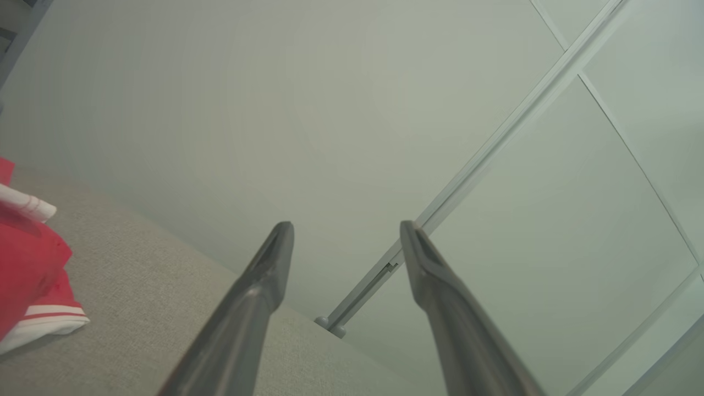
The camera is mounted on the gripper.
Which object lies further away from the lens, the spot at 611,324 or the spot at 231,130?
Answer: The spot at 611,324.
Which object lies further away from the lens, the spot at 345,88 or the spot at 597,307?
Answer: The spot at 597,307.
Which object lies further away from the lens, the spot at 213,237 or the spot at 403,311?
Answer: The spot at 403,311.
